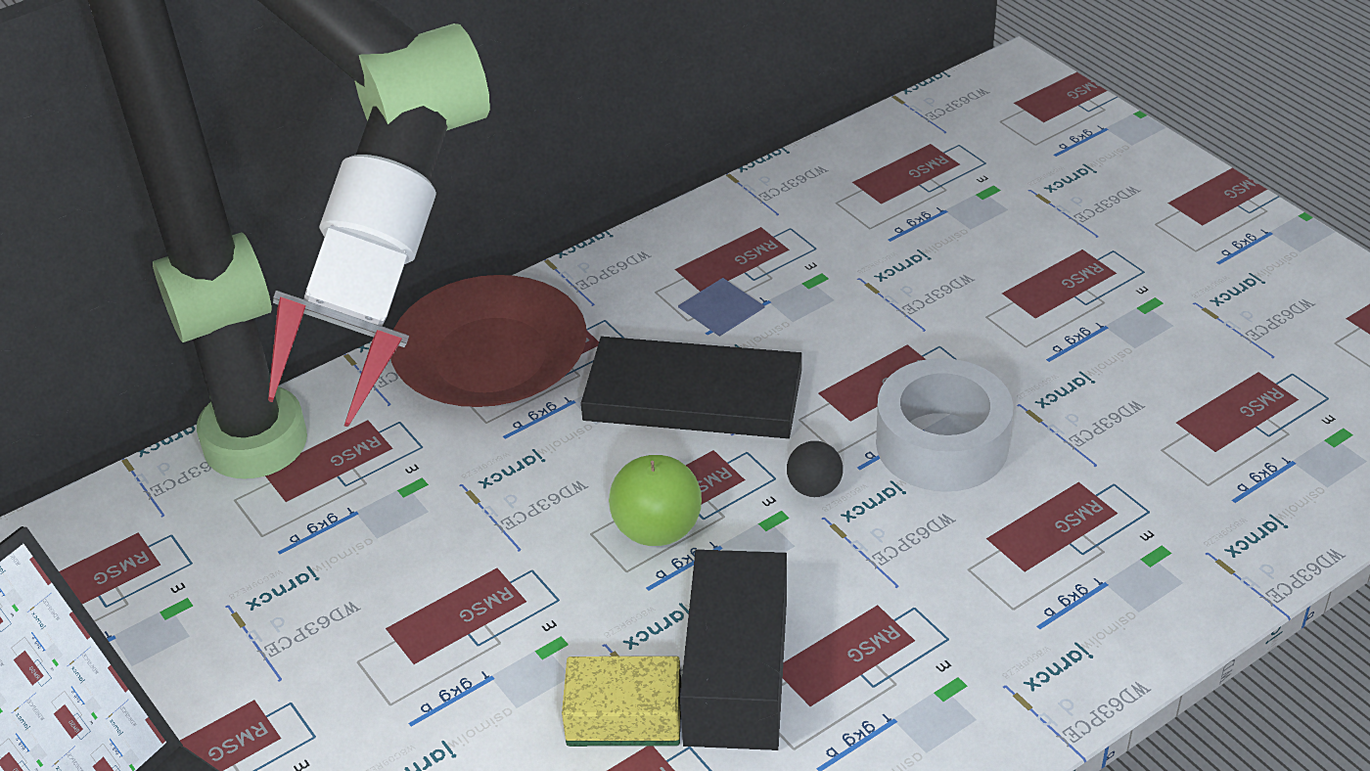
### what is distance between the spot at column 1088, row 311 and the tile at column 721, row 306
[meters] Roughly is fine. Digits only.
0.3

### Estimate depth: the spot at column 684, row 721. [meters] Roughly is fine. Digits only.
1.4

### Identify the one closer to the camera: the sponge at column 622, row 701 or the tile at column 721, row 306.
sponge

